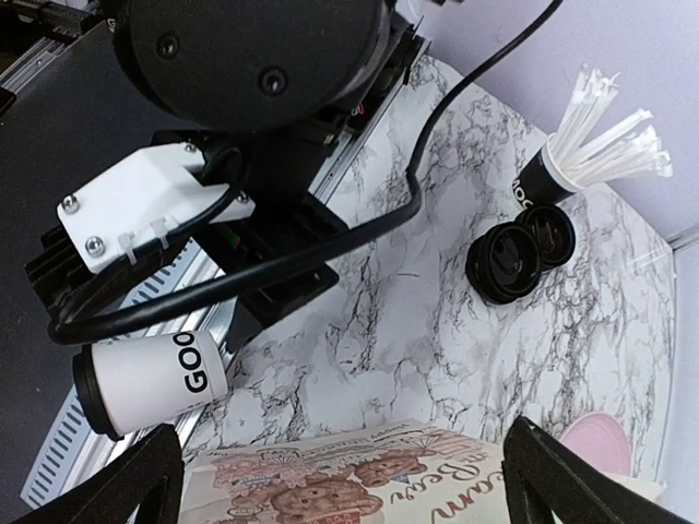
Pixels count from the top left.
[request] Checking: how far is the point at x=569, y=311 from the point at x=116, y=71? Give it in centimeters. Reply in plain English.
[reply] Taking depth into account, the point at x=569, y=311 and the point at x=116, y=71 are 74.0 cm apart.
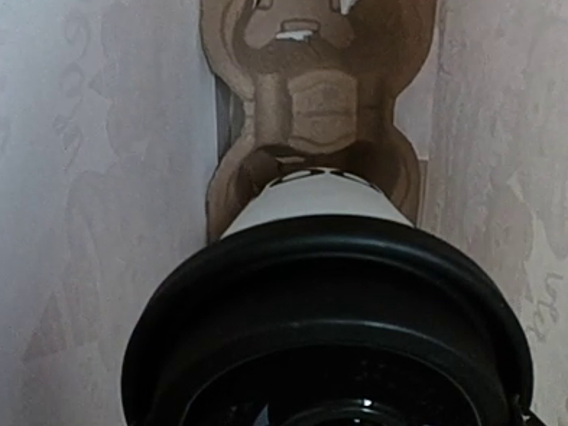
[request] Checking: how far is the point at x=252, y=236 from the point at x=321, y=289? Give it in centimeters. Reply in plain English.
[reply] Taking depth into account, the point at x=252, y=236 and the point at x=321, y=289 are 1.6 cm apart.
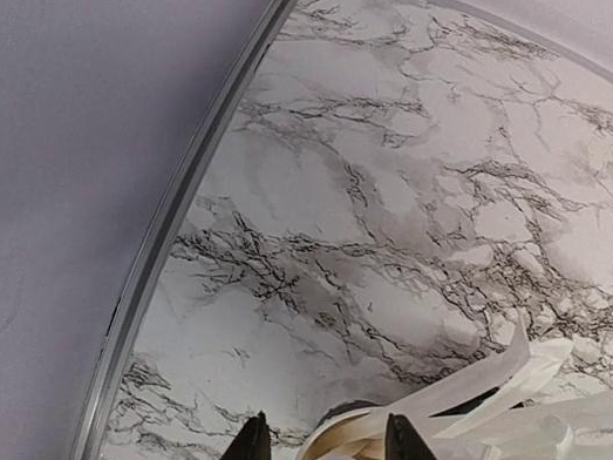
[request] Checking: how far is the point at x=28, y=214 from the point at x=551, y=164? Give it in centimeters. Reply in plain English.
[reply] Taking depth into account, the point at x=28, y=214 and the point at x=551, y=164 are 44.4 cm apart.
